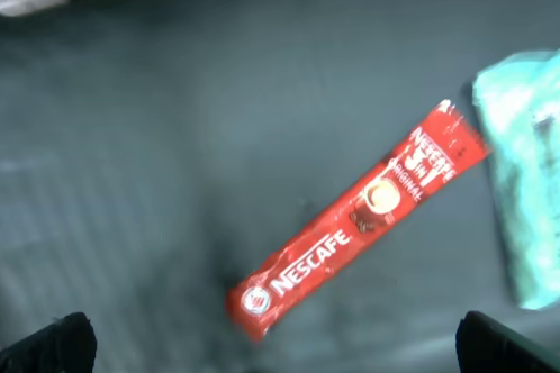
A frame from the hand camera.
Question: Find the gripper displacement, left-right and up-down in the camera view, that aligns it with the teal packet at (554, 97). Roughly is fine. Spell it out.
Answer: right: thirteen centimetres; up: four centimetres

Question: Given the gripper's current pointing direction, how far ahead of the fingertips is the teal packet? Roughly is fine. Spell it out.
Answer: ten centimetres

